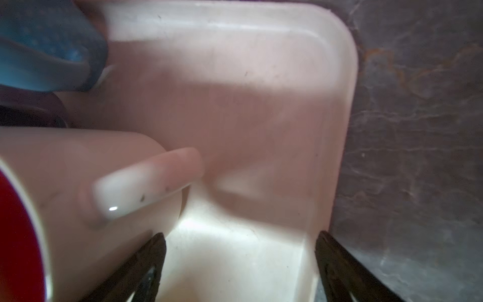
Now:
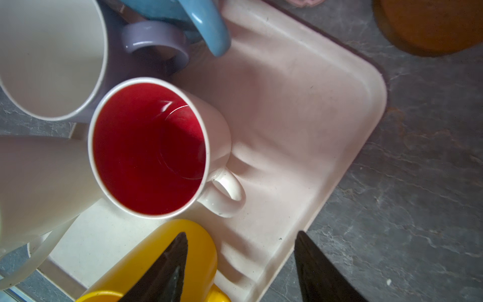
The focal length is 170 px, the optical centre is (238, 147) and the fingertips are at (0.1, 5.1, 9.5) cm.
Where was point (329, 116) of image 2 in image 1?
[285, 102]
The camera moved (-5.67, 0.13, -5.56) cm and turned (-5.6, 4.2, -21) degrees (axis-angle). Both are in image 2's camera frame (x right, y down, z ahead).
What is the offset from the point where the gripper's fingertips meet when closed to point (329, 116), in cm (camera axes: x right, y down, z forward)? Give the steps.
In image 1: (285, 102)
Lens distortion: small
With the camera's turn undone = (285, 102) rotated by (5.6, -4.2, 21) degrees = (289, 103)
Disparity in x = 289 - 329 = -40 px
Pixels from centre = 289 - 238 = 51 px
Depth = (focal length · move right - pixels from centre · move ahead) / disparity = (170 · (-5.67) - 51 · (-5.56)) / (-40) = (-963.9 - (-283.56)) / (-40) = -680.34 / (-40) = 17.0 cm
Right of the camera ≈ 9.1 cm
Down from the camera ≈ -2.9 cm
Offset = (right, down, depth) - fingertips = (9.1, -2.9, 17.0) - (0.1, 5.1, 9.5) = (9.0, -8.0, 7.5) cm
Between the fingers? no
